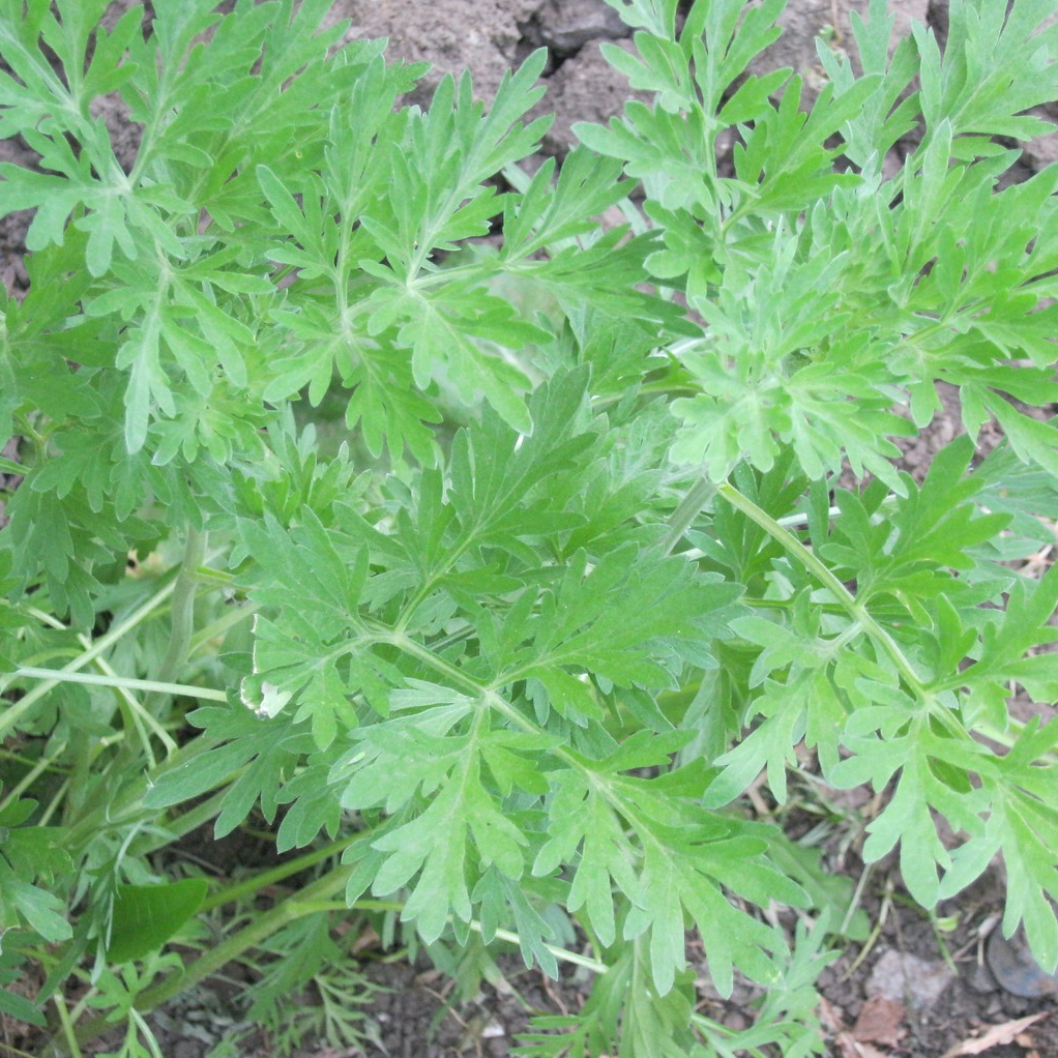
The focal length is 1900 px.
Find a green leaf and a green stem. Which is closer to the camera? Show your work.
Green leaf: at (151, 916), depth ~ 58.6 cm
Green stem: at (844, 601), depth ~ 51.3 cm
Comparison: 51.3 < 58.6
Closer to the camera: green stem
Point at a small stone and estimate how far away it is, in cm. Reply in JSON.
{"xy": [1025, 966], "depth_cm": 73.9}
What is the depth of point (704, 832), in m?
0.499
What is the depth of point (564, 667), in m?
0.518
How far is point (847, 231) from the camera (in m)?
0.502
